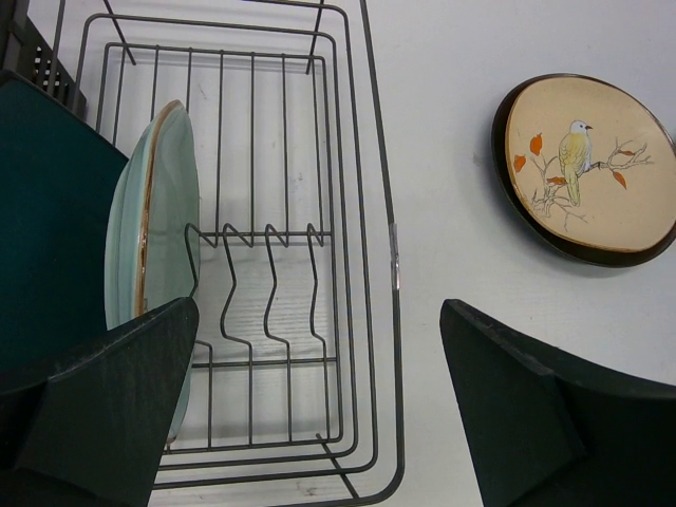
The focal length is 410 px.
extra camera distance the spot at x=266, y=360 compared to the spot at x=51, y=390:
27.4 centimetres
the spot at x=283, y=457 depth beyond the spot at x=540, y=485:
24.9 centimetres
the spot at x=137, y=449/the spot at x=32, y=96 farther from lens:
The spot at x=32, y=96
d(the spot at x=266, y=360, the spot at x=51, y=390):
28.1 centimetres
the spot at x=468, y=90 depth:
46.1 centimetres
